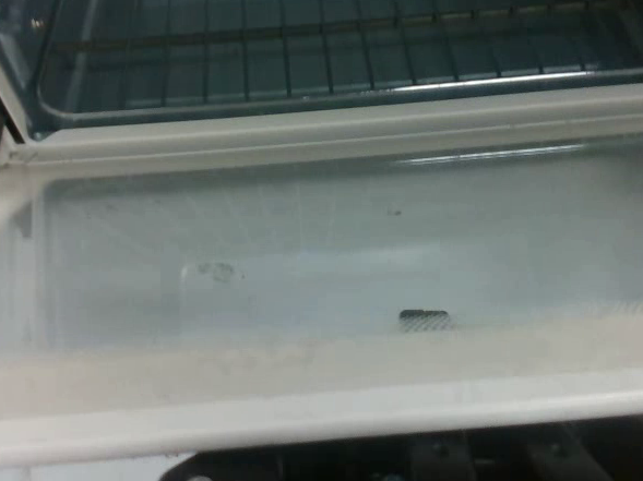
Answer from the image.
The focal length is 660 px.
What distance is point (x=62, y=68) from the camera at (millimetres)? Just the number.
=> 355
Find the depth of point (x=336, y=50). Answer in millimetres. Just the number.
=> 389
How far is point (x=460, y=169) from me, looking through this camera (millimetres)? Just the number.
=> 347
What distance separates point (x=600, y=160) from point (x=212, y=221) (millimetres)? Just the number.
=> 204
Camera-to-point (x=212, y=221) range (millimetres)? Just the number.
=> 336
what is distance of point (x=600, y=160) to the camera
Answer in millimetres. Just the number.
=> 348
